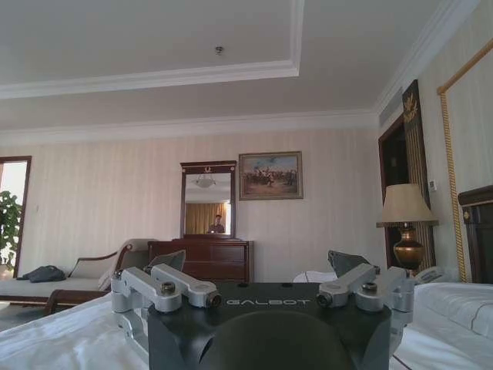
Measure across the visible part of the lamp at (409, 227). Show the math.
Real size: about 53.2 cm
Endpoints: (386, 187), (423, 251)
Size in pixels = sqrt((423 - 386)^2 + (251 - 187)^2) = 74 px
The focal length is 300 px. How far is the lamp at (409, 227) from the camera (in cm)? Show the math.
Distance from the camera = focal length * real size / size in pixels = 300 * 53.2 / 74 = 215.7 cm
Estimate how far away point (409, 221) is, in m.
2.148
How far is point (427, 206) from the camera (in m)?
2.380
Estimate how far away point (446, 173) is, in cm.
210.3
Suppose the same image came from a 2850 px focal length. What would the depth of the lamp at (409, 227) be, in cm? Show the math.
Distance from the camera = focal length * real size / size in pixels = 2850 * 53.2 / 74 = 2048.9 cm
